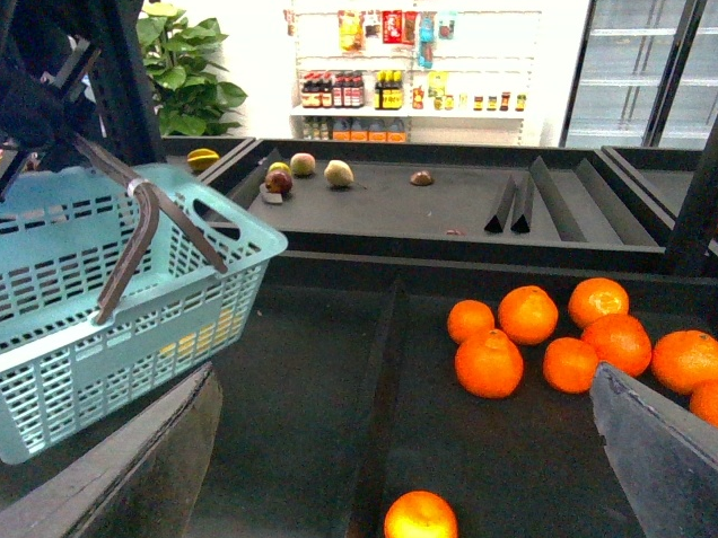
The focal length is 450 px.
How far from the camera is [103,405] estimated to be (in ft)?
1.528

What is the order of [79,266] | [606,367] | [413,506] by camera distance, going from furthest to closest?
[79,266]
[413,506]
[606,367]

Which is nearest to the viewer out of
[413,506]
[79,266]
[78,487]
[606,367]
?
[78,487]

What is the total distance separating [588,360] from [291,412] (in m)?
0.417

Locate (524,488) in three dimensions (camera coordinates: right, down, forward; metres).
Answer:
(0.194, 0.259, 0.521)

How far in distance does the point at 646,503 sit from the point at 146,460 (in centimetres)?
8.9

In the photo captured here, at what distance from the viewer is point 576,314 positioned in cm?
73.6

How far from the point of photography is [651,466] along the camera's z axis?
0.081 m

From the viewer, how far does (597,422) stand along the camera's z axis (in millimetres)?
96

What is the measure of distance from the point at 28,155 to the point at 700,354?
80.6 cm

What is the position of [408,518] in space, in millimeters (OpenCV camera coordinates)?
(49, 247, 440)

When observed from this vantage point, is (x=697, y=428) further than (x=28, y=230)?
No

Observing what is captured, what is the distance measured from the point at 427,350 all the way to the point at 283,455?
0.283 metres

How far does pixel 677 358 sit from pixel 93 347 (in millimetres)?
703

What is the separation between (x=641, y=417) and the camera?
82mm

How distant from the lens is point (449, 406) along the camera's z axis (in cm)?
63.2

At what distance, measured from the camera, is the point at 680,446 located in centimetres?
7.4

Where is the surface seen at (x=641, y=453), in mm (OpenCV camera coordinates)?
(53, 35, 83)

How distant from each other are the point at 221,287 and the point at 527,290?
48.5 centimetres

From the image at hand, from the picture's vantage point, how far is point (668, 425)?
7.6 centimetres

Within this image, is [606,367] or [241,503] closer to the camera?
[606,367]

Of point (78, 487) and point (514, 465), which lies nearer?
point (78, 487)

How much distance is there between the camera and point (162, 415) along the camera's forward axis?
7.9cm
